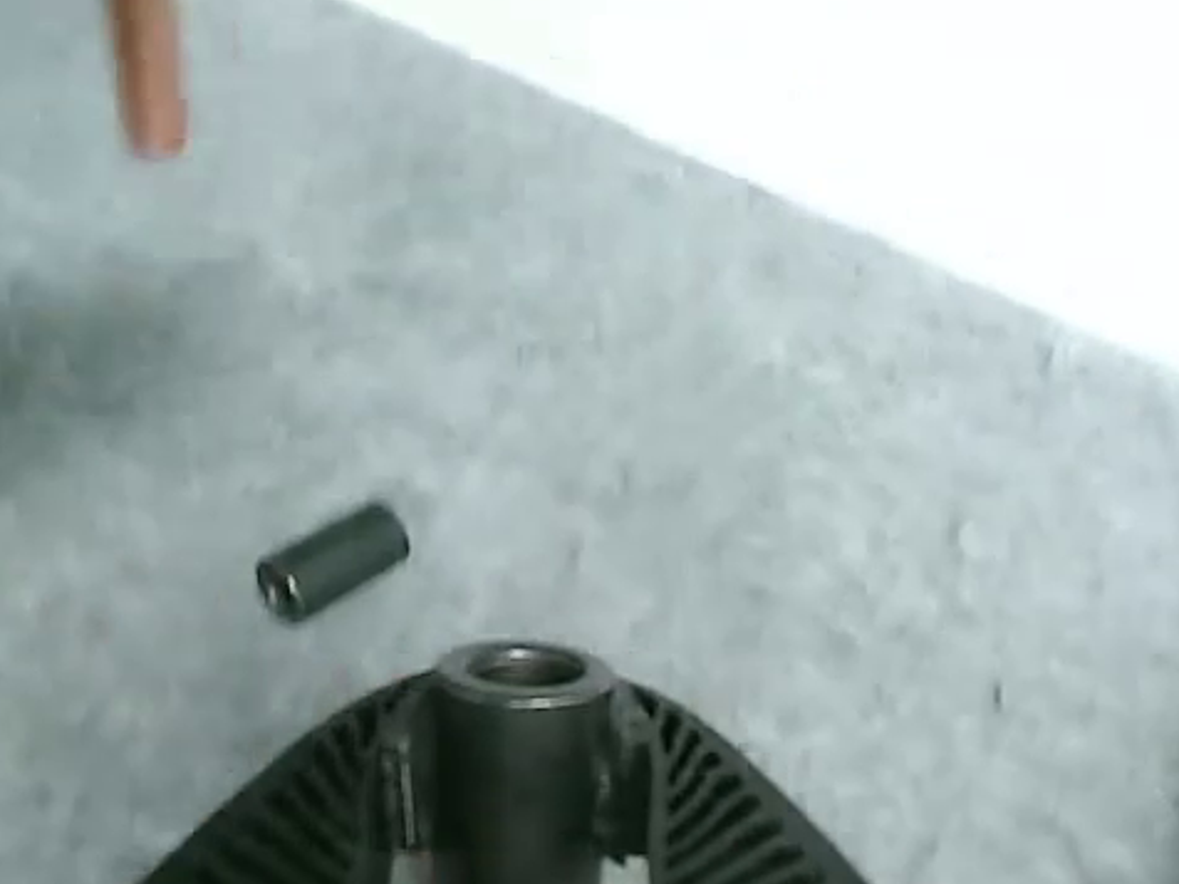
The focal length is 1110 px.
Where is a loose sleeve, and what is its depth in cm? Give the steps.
Position in the image: (333, 560)
Edge pixels: (263, 600), (399, 523)
Apparent size = √((399 − 263)² + (600 − 523)²) = 156 px
Actual size ≈ 3.7 cm
Distance from the camera = focal length × actual size / apparent size = 1110 × 3.7 / 156 = 26.3 cm
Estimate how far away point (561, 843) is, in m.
0.115
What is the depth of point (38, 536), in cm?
27.0
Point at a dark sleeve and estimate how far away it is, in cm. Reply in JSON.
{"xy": [509, 855], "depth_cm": 11.4}
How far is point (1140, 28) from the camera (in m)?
0.386
